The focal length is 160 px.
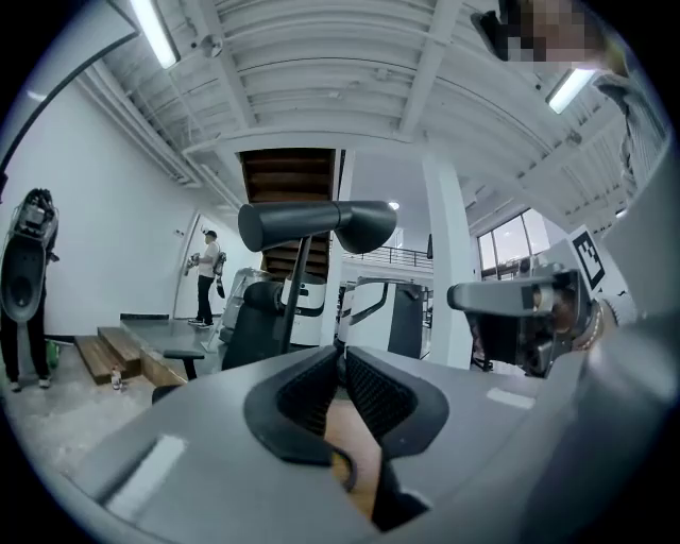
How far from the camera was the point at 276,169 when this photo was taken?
200.2cm

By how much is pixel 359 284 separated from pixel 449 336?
0.928 meters

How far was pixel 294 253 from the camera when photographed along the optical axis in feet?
10.135

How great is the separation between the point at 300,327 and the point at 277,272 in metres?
1.950

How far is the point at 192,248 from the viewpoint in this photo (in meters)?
2.593

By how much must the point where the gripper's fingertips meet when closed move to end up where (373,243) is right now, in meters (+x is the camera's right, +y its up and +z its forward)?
(0.054, 0.102, 0.189)

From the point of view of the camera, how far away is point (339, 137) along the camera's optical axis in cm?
142.3

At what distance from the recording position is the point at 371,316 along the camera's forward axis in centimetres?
142.3

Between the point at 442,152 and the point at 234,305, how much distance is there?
3108 mm

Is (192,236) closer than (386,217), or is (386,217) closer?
(386,217)

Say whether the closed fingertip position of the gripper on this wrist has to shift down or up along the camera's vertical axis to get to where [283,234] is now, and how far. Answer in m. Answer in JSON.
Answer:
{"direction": "up", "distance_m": 0.089}

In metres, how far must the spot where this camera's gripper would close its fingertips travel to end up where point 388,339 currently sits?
1.426

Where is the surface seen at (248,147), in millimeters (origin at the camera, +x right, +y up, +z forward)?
(-1147, 1522, 1541)

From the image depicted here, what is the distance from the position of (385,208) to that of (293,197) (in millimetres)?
2313

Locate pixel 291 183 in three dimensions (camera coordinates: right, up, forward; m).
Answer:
(-0.711, 1.257, 2.118)

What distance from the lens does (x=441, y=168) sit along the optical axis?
4.155 ft

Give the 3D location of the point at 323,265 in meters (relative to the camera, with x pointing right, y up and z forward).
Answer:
(-0.343, 0.089, 3.200)

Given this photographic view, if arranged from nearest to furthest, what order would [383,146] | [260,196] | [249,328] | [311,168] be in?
[249,328], [383,146], [311,168], [260,196]

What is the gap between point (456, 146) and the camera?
1.391m

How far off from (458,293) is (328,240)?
2743mm

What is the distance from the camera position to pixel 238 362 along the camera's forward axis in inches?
29.64

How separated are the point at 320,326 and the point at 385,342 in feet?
2.605

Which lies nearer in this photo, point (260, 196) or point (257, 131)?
point (257, 131)

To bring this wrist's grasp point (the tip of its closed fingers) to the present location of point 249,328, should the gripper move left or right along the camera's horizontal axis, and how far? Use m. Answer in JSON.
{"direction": "left", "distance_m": 0.551}

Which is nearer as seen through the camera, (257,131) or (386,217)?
(386,217)

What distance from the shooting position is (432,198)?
4.470ft

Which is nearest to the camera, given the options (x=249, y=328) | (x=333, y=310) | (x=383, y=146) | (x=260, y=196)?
(x=249, y=328)
